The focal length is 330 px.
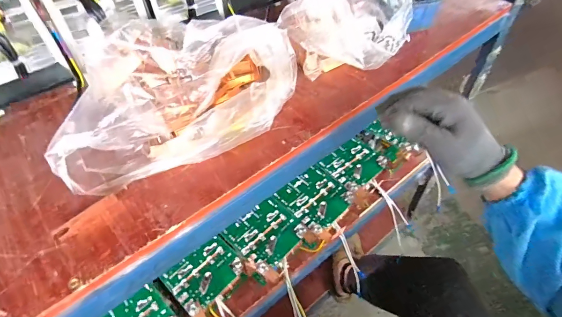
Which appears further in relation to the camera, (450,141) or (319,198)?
(319,198)

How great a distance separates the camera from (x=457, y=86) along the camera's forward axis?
2.630 ft

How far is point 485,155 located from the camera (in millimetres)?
342

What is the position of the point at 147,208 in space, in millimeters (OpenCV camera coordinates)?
(-153, 57, 381)

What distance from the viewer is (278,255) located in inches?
24.13

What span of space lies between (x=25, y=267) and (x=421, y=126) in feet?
1.434

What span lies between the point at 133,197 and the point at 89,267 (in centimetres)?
8.6

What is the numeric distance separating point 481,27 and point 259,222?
53.3 centimetres

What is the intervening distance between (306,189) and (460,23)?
1.393 ft

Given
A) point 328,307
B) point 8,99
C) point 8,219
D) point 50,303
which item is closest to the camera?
point 50,303

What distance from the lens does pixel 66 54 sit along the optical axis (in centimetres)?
47.4

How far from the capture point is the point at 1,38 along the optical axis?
1.465 ft

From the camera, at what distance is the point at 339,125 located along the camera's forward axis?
0.455m

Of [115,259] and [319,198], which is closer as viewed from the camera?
[115,259]

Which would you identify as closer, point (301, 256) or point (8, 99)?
point (8, 99)

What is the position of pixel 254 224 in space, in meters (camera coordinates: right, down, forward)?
(-0.053, 0.130, 0.656)

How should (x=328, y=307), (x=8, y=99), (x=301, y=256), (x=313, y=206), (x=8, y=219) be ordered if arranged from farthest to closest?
1. (x=328, y=307)
2. (x=301, y=256)
3. (x=313, y=206)
4. (x=8, y=99)
5. (x=8, y=219)

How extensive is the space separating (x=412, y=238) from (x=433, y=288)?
72.8 centimetres

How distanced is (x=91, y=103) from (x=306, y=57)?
1.045ft

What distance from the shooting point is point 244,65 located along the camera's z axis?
0.534m

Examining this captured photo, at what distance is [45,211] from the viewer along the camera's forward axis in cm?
38.7

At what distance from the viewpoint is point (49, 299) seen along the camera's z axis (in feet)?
1.063

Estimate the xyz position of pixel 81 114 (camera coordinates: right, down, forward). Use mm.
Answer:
(-280, -61, 465)
